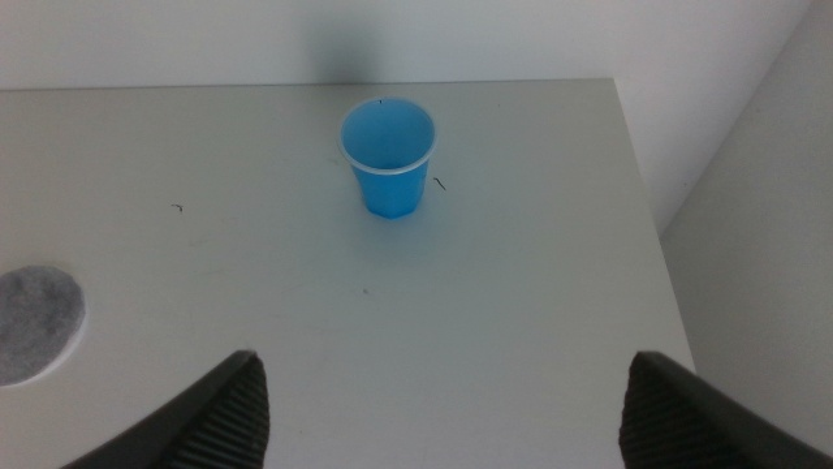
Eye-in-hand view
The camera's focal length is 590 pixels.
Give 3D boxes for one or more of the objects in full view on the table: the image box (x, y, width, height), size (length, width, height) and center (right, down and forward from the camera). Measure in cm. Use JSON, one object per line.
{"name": "blue plastic cup", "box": [340, 98, 96, 121], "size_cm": [7.2, 6.8, 7.4], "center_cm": [-2.1, -5.4, 45.7]}

